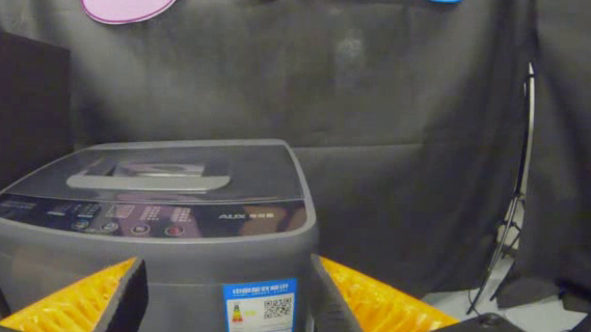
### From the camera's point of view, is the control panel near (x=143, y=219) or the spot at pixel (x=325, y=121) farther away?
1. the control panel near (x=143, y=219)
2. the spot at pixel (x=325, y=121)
2. the spot at pixel (x=325, y=121)

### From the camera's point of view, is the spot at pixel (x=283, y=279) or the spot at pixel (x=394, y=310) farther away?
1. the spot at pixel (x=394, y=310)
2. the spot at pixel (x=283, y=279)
2. the spot at pixel (x=283, y=279)

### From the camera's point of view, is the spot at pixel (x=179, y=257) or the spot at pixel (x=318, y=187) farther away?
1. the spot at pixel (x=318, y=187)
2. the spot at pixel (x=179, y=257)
1. the spot at pixel (x=318, y=187)

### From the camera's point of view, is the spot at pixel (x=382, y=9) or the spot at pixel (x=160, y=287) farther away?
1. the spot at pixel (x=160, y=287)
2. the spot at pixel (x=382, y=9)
2. the spot at pixel (x=382, y=9)

